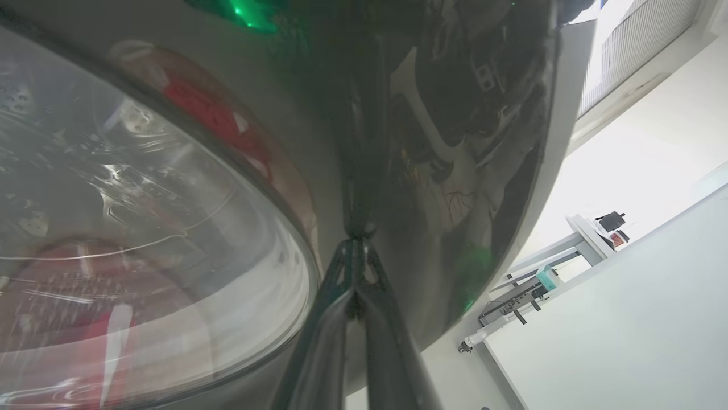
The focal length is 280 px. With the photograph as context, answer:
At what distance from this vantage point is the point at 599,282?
1.149m

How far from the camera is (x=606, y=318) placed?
108.6cm

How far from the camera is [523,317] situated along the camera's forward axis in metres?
1.266

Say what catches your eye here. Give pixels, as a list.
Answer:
- door (455,143)

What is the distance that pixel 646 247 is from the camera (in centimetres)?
110.1

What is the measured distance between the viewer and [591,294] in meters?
1.148

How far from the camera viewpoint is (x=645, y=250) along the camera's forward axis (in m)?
1.098

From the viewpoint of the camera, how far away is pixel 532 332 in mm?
1219
